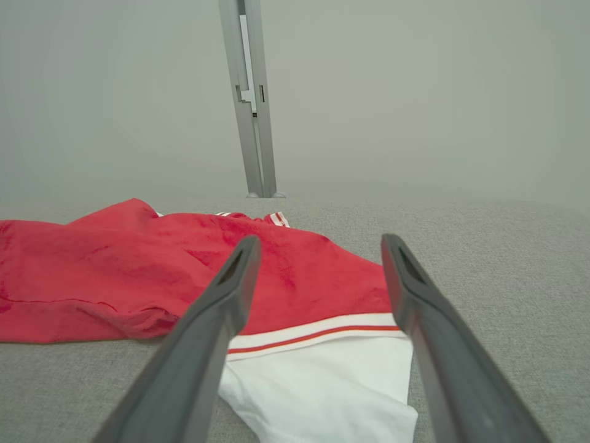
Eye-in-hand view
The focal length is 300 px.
distance from the spot at 445,146 to the sleeve at 322,376 is roughly 662 mm
The distance from the spot at 41,343 to the garment at 119,277 is 78 mm.
Looking through the camera, the garment at 119,277 is about 270 mm away.
Of the sleeve at 322,376 and the spot at 305,258, the more distant from the viewpoint is the spot at 305,258.
Between the spot at 525,171 and the spot at 542,71, the nearer to the camera turns out to be the spot at 542,71.
The estimated depth of the spot at 1,353 from the camera is 248 mm.
The spot at 1,353 and the spot at 542,71 sit about 937 mm from each other.
The camera's distance to the spot at 41,343 comes out to 252 mm.
